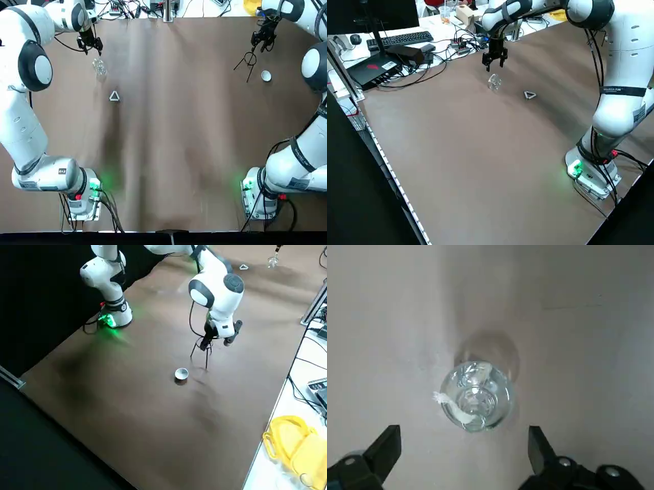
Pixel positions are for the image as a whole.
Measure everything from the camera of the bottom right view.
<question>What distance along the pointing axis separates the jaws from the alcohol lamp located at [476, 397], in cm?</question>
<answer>approximately 5.2 cm</answer>
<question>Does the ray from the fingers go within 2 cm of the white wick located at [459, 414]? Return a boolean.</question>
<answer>true</answer>
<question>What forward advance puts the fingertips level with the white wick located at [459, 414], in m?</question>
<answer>approximately 0.028 m</answer>
